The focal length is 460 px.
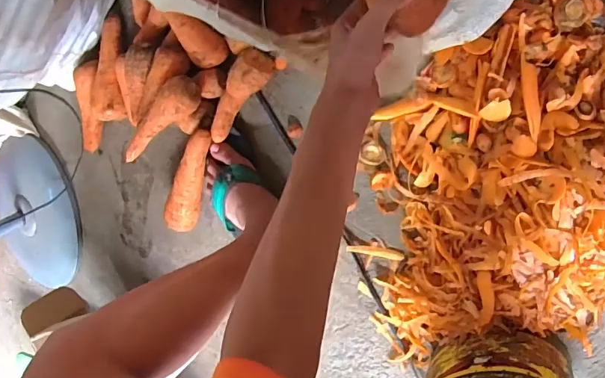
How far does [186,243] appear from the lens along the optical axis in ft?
2.947

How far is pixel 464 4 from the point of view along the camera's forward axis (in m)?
0.499

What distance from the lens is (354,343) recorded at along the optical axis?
0.787 meters

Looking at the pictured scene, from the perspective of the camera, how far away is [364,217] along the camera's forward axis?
0.719 meters

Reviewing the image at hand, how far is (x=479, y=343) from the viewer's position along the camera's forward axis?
0.593 meters

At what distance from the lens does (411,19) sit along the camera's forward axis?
39.3 centimetres

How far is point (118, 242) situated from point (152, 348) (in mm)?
580

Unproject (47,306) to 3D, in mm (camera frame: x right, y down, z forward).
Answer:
(-556, 220, 861)

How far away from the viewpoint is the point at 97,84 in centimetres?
81.4

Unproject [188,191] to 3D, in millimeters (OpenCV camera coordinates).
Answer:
(-196, 0, 782)

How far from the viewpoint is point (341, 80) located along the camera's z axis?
40.0 centimetres

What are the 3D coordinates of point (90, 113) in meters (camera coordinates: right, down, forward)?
(-0.422, -0.160, 0.842)

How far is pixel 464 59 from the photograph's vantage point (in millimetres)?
588
